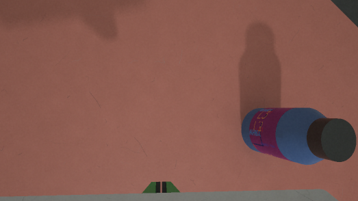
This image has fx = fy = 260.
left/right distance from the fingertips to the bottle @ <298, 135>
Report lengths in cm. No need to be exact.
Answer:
Right: 10 centimetres.
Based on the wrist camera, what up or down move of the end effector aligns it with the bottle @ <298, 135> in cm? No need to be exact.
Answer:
Up: 1 centimetre.
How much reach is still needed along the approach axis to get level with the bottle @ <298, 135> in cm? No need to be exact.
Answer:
5 centimetres.
